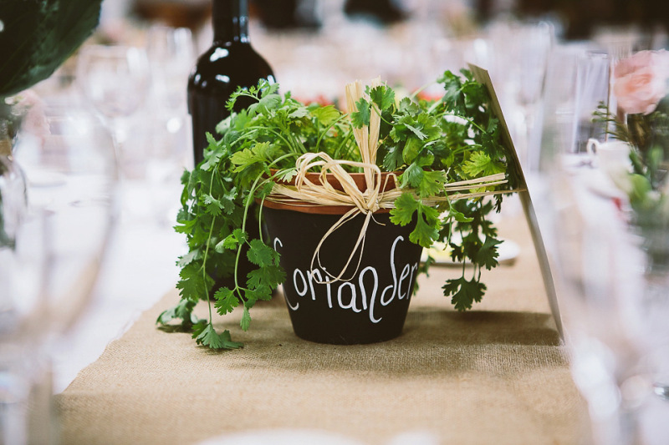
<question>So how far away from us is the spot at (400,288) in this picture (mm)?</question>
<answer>~808 mm.</answer>
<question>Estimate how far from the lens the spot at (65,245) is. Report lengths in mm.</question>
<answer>~555 mm.</answer>
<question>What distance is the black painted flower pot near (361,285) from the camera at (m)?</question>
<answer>~0.795 m.</answer>
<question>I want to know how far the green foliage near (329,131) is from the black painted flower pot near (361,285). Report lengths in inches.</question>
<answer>~5.6 in.</answer>
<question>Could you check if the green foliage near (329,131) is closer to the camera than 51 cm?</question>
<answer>No.</answer>
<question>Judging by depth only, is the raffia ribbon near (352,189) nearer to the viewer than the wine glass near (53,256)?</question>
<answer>No.</answer>
